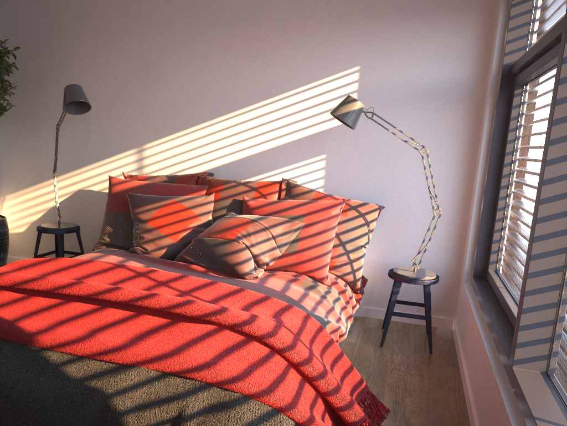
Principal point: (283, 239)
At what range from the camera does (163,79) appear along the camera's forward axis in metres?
3.95

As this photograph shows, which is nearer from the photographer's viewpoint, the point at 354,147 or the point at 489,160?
the point at 489,160

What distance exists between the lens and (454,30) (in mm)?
3343

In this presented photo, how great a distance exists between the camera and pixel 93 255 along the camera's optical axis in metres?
3.01

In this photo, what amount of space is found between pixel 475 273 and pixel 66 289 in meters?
2.56

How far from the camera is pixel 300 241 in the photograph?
10.1ft

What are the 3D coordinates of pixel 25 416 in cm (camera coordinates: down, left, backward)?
(65, 95, -181)

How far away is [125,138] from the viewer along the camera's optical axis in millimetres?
4131

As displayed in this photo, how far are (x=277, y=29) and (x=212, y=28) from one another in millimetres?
525

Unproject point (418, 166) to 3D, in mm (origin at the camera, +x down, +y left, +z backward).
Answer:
(-535, -981, -3553)

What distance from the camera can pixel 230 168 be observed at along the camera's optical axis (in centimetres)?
394

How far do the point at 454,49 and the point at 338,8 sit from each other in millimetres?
868

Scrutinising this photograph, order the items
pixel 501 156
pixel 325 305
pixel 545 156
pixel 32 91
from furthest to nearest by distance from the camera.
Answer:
1. pixel 32 91
2. pixel 501 156
3. pixel 325 305
4. pixel 545 156

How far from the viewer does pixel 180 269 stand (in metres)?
2.92

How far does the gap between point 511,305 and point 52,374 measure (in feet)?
7.03

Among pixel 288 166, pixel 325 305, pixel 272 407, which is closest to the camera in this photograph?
pixel 272 407

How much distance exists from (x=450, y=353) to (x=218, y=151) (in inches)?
90.4

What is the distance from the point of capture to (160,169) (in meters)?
4.10

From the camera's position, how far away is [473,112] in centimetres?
340

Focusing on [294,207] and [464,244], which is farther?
[464,244]

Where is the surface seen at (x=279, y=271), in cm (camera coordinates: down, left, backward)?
(20, 2, -309)

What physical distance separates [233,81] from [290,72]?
1.50 ft

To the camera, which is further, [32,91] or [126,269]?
[32,91]
